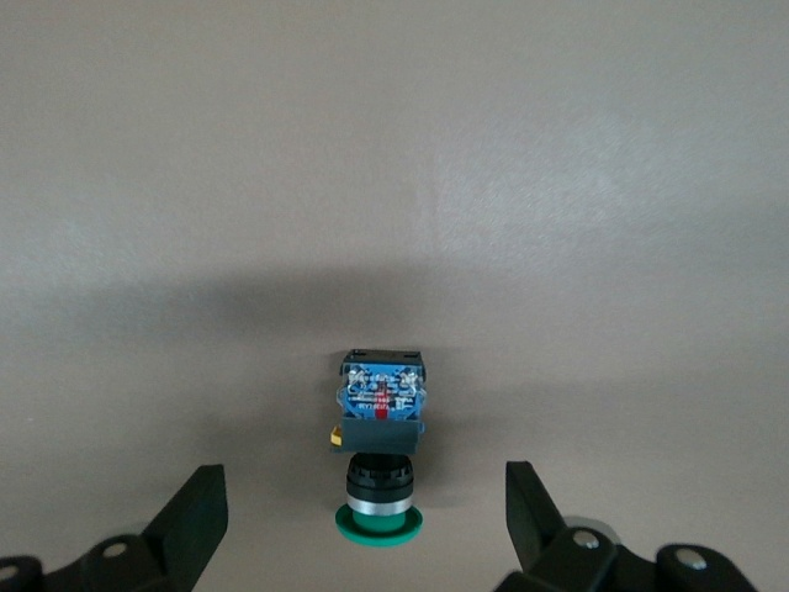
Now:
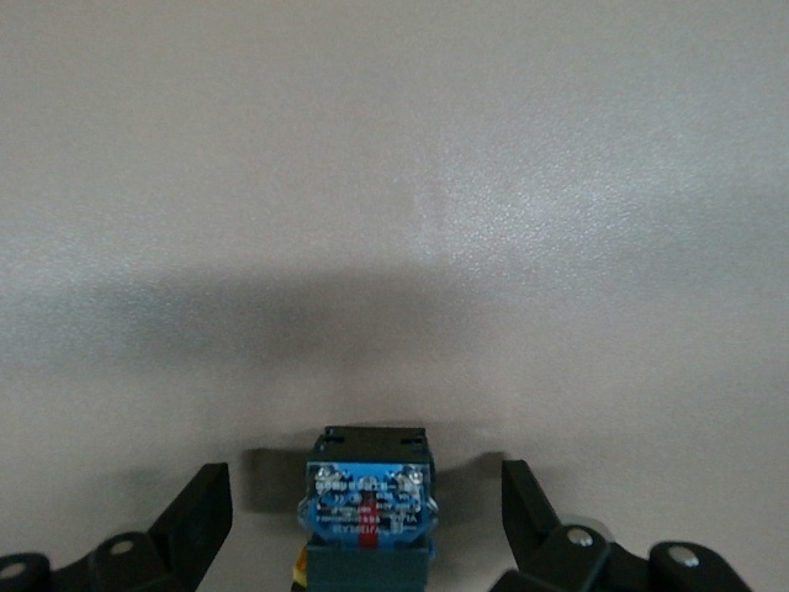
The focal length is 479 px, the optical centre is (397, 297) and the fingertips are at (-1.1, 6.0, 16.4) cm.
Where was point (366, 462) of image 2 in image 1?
[381, 364]
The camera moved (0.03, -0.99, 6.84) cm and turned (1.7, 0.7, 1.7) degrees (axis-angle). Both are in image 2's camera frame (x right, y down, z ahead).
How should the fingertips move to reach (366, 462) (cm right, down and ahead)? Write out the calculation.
In image 1: (381, 364)
Lens distortion: small
With the camera's turn undone = (381, 364) rotated by (-1.7, -0.7, -1.7) degrees = (377, 379)
Disparity in y = 379 - 462 = -83 px
Pixels from centre = 379 - 297 = 82 px
Depth = (focal length · move down - pixels from centre · move ahead) / disparity = (479 · (-0.99) - 82 · 6.84) / (-83) = (-474.21 - 560.88) / (-83) = -1035.09 / (-83) = 12.5 cm
Right of the camera = (x - centre x) · depth / focal length = (366 - 397) · 12.5 / 479 = -0.8 cm
Down from the camera = (y - centre y) · depth / focal length = (462 - 297) · 12.5 / 479 = 4.3 cm
Offset = (right, down, depth) - fingertips = (-0.8, 4.3, 12.5) - (-1.1, 6.0, 16.4) = (0.3, -1.7, -3.9) cm
Between the fingers? no
